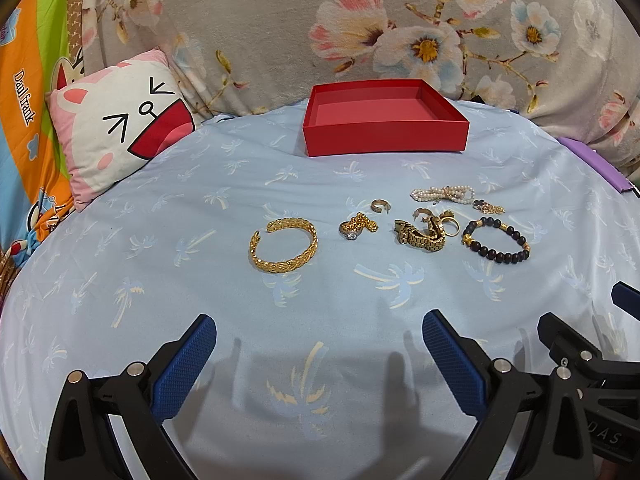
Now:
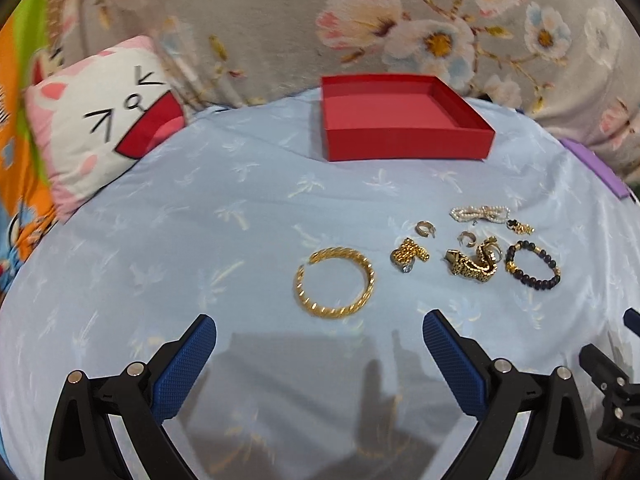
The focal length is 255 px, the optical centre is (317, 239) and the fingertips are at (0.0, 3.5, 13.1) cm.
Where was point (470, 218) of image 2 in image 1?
[431, 198]
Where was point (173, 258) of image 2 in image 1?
[164, 230]
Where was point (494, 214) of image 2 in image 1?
[457, 194]
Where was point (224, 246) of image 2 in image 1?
[204, 221]
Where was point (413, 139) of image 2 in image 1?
[383, 132]
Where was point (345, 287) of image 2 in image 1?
[291, 249]
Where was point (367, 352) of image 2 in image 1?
[298, 301]
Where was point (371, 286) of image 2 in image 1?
[313, 248]
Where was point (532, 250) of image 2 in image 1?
[498, 227]
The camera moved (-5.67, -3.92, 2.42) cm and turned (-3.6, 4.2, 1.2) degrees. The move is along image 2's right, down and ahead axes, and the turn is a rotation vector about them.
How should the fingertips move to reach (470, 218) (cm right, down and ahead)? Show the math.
In image 1: (431, 198)
Lens distortion: too large to triangulate
Depth ≈ 22.5 cm
Right of the camera ≈ 15.6 cm
Down from the camera ≈ -2.1 cm
From the fingertips = (right, down, depth) - fingertips = (15.6, -2.1, 22.5) - (0.0, 3.5, 13.1) = (15.6, -5.6, 9.4) cm
Between the fingers? no
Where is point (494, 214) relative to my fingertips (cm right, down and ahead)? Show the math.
In image 1: (457, 194)
Lens distortion: too large to triangulate
Depth ≈ 21.9 cm
Right of the camera ≈ 18.5 cm
Down from the camera ≈ -2.5 cm
From the fingertips = (right, down, depth) - fingertips = (18.5, -2.5, 21.9) - (0.0, 3.5, 13.1) = (18.5, -6.0, 8.8) cm
Between the fingers? no
